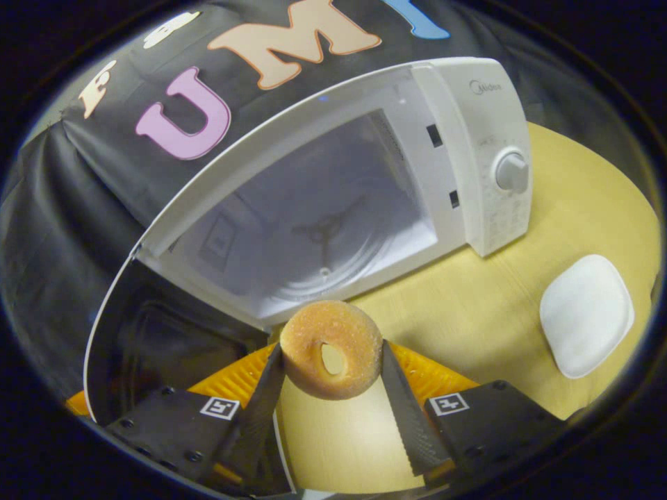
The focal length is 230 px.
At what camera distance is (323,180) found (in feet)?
1.289

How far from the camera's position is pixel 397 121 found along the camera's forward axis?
0.449ft

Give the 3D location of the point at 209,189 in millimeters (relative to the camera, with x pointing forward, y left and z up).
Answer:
(150, 98, 55)

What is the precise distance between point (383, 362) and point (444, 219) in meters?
0.178

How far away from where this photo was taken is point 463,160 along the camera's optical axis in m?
0.149

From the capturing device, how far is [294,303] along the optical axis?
29.8cm

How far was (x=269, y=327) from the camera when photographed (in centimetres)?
32.1

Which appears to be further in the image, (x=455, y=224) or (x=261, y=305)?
(x=261, y=305)

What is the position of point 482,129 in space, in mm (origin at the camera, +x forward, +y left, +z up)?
(112, -111, 102)

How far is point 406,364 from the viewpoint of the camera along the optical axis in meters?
0.103

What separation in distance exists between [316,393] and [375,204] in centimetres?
30.3

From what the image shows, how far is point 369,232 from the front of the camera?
0.308 m

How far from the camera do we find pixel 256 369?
0.320 feet

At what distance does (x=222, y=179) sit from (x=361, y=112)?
0.117 metres

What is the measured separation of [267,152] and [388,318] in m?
0.244

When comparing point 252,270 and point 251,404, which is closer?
point 251,404

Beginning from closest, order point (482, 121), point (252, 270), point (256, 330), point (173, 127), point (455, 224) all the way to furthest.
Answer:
point (482, 121)
point (455, 224)
point (256, 330)
point (252, 270)
point (173, 127)

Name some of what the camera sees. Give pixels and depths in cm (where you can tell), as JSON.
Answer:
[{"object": "door", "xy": [162, 333]}, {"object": "white square plate", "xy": [585, 313]}, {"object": "white microwave", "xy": [474, 167], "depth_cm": 14.1}, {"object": "wooden table", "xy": [482, 305], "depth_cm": 20.5}, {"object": "sugared ring doughnut", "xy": [332, 347]}]
